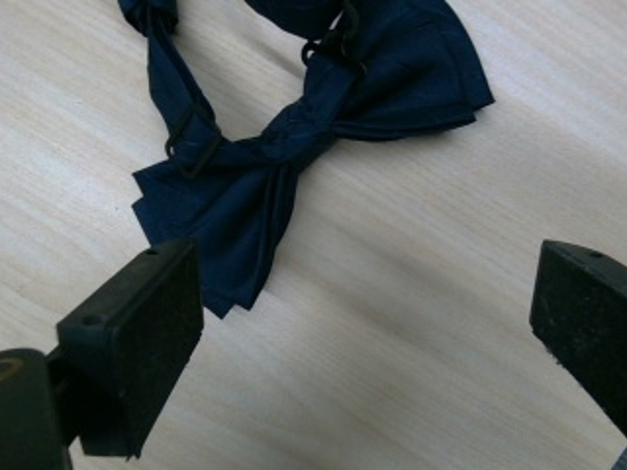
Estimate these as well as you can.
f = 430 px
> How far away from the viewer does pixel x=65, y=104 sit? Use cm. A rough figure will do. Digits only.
15
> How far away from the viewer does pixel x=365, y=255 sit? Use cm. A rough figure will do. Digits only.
14
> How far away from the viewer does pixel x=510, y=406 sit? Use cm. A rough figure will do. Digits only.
14
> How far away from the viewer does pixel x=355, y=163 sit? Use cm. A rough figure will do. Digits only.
14
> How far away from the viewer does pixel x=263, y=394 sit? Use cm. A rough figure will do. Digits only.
15
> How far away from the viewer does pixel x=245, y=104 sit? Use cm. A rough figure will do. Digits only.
14
